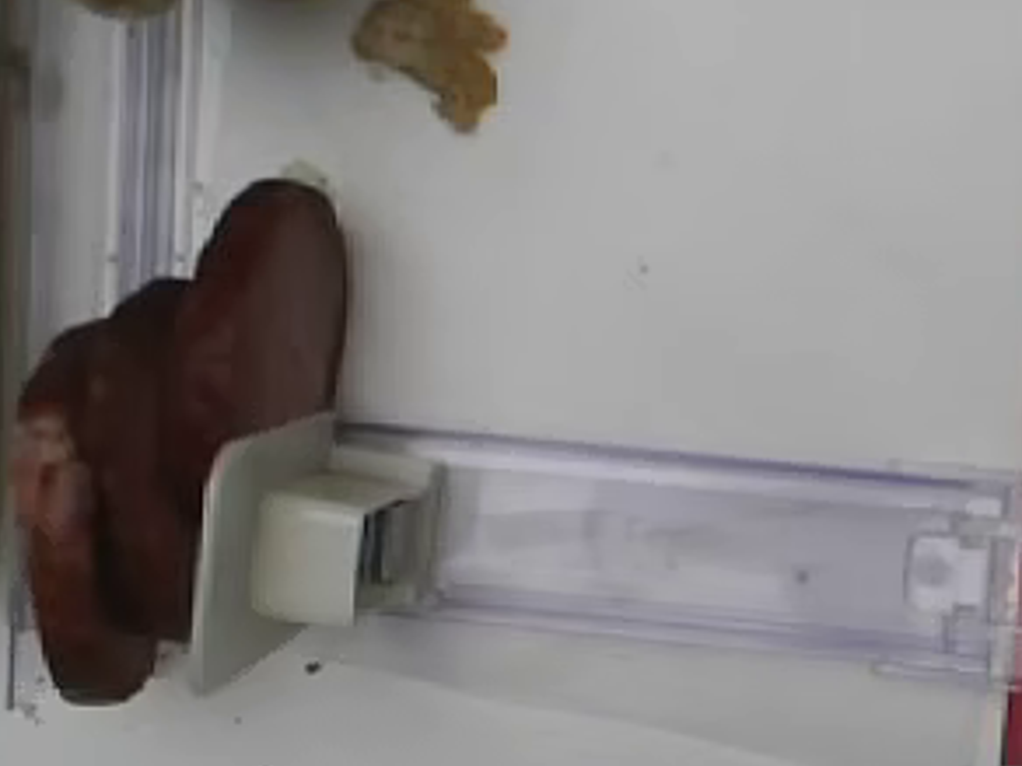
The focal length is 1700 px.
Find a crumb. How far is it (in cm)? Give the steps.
Location: (428, 33)
Edges: (384, 0), (496, 83)
Apparent span = √((496 - 384)² + (83 - 0)²) = 139 px
True span ≈ 2.4 cm
Depth = focal length · true span / apparent span = 1700 · 2.4 / 139 = 29.4 cm
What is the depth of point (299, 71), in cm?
29.8
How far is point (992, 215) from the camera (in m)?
0.293
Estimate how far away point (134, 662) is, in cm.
26.7
